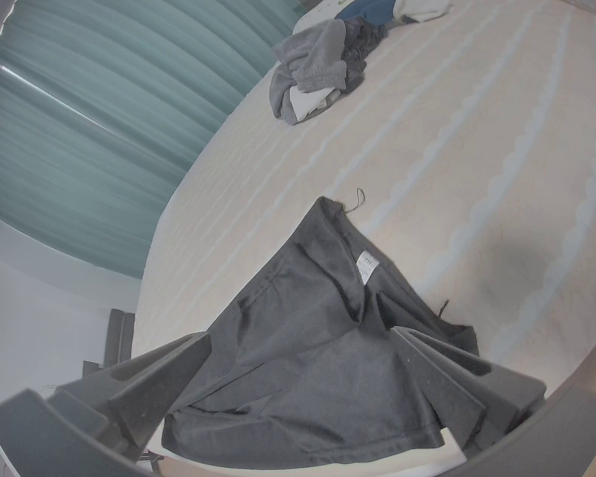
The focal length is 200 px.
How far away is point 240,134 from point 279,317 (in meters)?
0.667

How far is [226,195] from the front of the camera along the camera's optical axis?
0.480 metres

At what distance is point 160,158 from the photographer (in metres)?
1.318

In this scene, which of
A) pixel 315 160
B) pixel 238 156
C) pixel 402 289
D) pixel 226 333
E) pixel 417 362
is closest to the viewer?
pixel 417 362

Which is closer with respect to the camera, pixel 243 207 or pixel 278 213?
pixel 278 213

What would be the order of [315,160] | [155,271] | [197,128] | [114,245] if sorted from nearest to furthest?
[315,160] < [155,271] < [197,128] < [114,245]

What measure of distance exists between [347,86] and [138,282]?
2835mm

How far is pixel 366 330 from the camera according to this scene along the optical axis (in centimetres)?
14.4

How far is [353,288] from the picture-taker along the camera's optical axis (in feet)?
0.553

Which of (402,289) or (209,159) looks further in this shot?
(209,159)

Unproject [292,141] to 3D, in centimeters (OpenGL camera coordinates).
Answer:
(-1.1, 18.8, -35.8)

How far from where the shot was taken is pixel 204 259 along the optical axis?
1.384ft

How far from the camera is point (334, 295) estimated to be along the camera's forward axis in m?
0.173

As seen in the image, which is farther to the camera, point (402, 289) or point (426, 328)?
point (402, 289)

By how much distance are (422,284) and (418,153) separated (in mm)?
136

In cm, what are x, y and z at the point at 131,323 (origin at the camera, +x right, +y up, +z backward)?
(-186.8, -96.1, -168.7)

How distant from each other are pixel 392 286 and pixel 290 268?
11.0 cm

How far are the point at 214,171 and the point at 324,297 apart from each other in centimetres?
65.7

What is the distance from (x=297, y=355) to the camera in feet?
0.577

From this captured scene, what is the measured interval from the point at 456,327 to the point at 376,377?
0.227ft

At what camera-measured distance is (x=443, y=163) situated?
15.7 centimetres

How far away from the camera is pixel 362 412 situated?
0.117 m

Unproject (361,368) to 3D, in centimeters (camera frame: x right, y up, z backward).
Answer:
(5.1, -10.2, -13.4)
